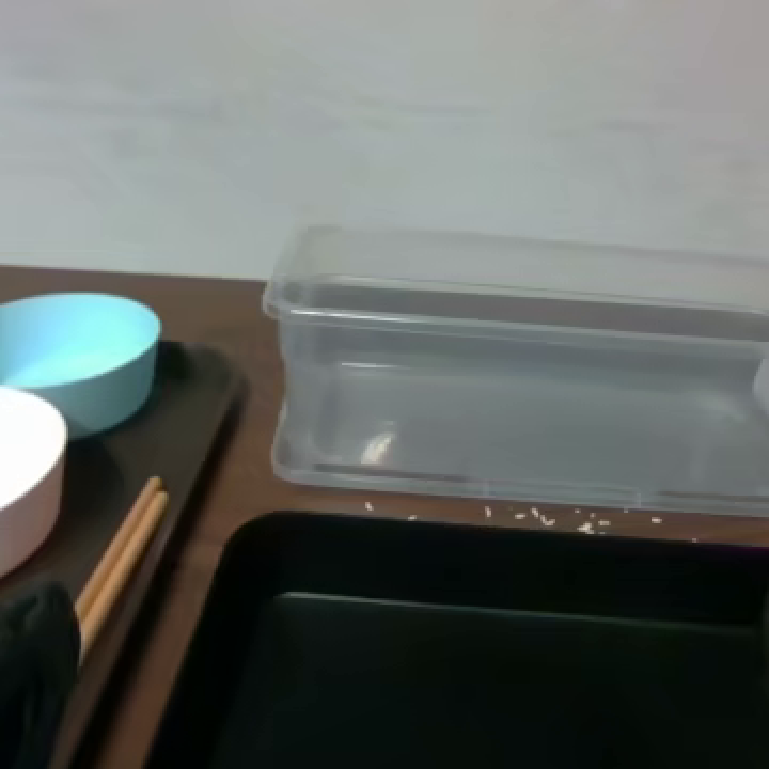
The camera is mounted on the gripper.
**left/right distance from the fingertips to the black tray at pixel (413, 644)**
Estimate: 0.3 cm to the right.

**Test item: indicate whether the light blue bowl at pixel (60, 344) is located left or right of the gripper.**
Going by the photo, left.

**Report the black tray at pixel (413, 644)'s offset above or below the gripper's aim line in the gripper frame.**
15.1 cm down in the wrist view.

**how much further does the gripper need to advance to be level with the light blue bowl**
About 34.6 cm along the axis.

**How far should I advance the hand so its fingertips are level with the black tray at pixel (413, 644)?**
About 14.8 cm.

